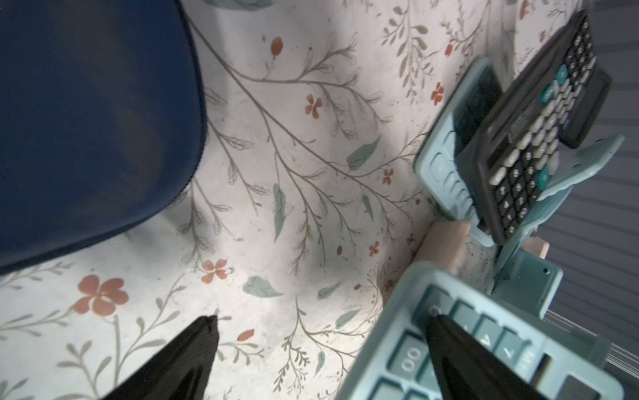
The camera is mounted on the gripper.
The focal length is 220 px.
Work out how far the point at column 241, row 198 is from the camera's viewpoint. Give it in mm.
121 mm
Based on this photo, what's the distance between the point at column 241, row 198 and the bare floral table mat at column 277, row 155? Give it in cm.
2.9 cm
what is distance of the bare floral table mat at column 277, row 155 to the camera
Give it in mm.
126 mm
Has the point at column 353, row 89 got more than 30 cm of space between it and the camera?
No
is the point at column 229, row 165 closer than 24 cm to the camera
Yes
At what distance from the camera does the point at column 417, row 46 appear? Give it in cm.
16.1 cm
